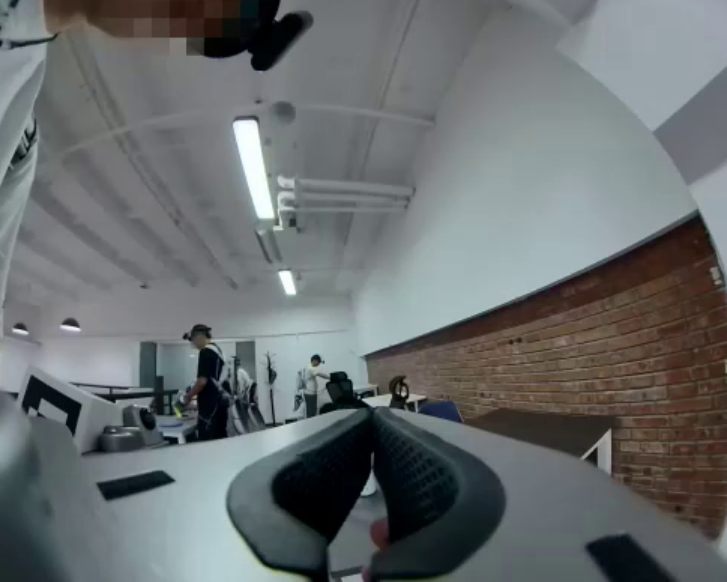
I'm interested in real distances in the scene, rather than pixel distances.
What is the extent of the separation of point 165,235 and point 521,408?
17.549ft

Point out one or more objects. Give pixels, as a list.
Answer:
- red brick wall [594,346]

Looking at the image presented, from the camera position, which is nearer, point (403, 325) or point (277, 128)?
point (277, 128)

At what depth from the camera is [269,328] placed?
5.469 metres

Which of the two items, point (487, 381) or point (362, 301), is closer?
point (487, 381)

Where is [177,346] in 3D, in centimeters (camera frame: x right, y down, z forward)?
(-455.6, 132.2, 466.3)

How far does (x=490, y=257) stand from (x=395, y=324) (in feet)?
5.889

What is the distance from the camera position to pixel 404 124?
1.800 meters

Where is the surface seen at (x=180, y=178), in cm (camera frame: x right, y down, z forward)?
(-226.2, -139.7, 225.7)

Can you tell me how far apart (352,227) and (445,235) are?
1838mm

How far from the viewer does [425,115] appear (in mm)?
1703

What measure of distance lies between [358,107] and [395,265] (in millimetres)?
1781

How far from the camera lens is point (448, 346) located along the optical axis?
2.019m

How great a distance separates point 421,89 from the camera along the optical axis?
1477 mm

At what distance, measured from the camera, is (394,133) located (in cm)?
189.3

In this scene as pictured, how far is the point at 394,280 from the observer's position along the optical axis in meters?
2.928

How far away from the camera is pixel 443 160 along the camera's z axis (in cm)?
166.7

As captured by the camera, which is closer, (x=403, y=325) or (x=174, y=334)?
(x=403, y=325)
